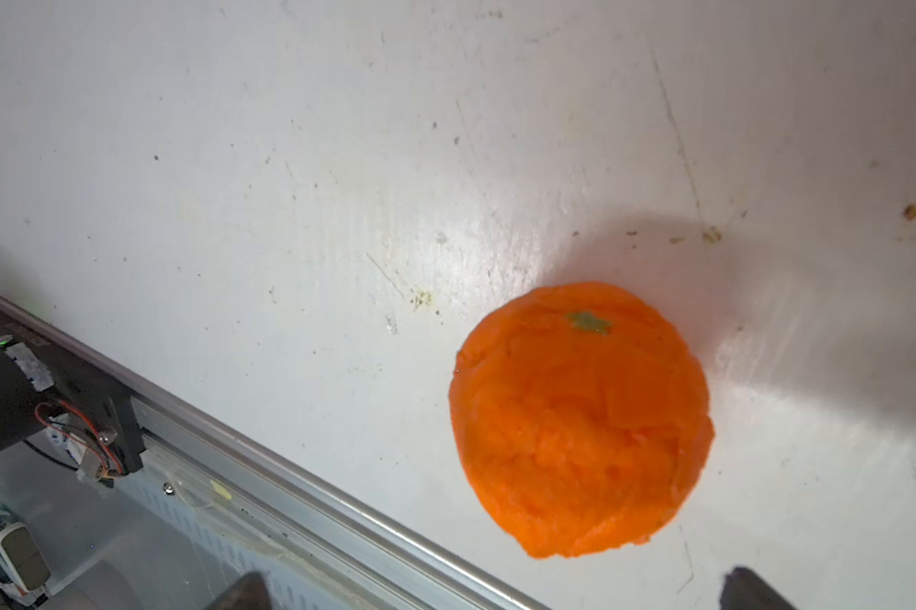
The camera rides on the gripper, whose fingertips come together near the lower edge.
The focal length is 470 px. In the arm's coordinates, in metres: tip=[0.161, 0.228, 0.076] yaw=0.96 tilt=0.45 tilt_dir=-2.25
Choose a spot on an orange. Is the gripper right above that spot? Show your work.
Orange: at (577, 394)
Where the gripper would land: (537, 530)
Offset right in the image ≈ 0.005 m
Offset up in the image ≈ 0.031 m
Image right, in the arm's axes = (cos(yaw), sin(yaw)) = (cos(0.96), sin(0.96)) = (0.574, 0.819)
Image up, in the arm's axes = (-sin(yaw), cos(yaw)) = (-0.819, 0.574)
Move = offset right · image right + offset up · image up = 0.005 · (0.574, 0.819) + 0.031 · (-0.819, 0.574) = (-0.023, 0.022) m
Target = tip + move = (0.161, 0.228) + (-0.023, 0.022) = (0.138, 0.250) m
Length of the move = √((-0.023)² + 0.022²) = 0.032 m
Lined up (within 0.02 m)? 0.032 ≥ 0.02, so no
